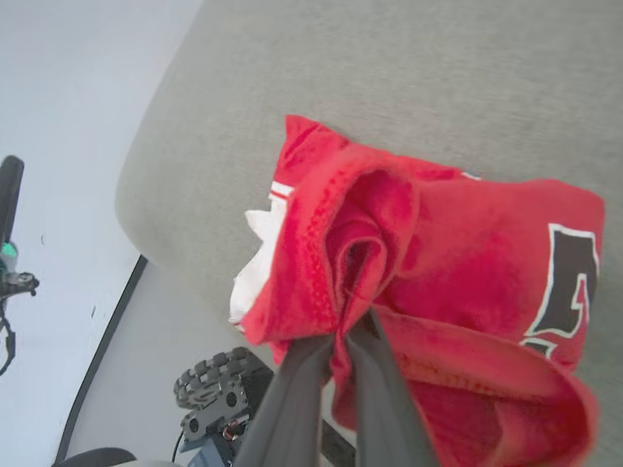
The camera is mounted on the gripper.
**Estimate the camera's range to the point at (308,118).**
The camera is separated from the point at (308,118) by 11.6in.

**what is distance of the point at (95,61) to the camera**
The distance between the lens and the point at (95,61) is 30.4in.

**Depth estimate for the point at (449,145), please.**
In this image, the depth of the point at (449,145) is roughly 8.2in.

